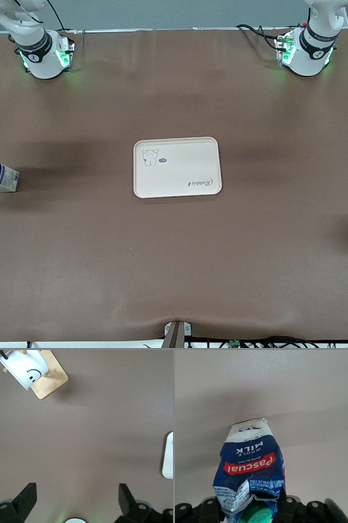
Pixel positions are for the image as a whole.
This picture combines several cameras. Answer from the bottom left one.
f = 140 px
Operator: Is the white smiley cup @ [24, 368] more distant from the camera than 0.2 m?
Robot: Yep.
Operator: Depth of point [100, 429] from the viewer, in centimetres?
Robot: 63.6
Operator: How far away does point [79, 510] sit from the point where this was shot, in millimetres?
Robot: 702
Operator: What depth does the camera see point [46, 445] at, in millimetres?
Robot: 661
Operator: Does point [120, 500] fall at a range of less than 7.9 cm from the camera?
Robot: Nope.
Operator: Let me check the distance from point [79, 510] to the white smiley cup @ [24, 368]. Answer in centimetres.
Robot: 66.3
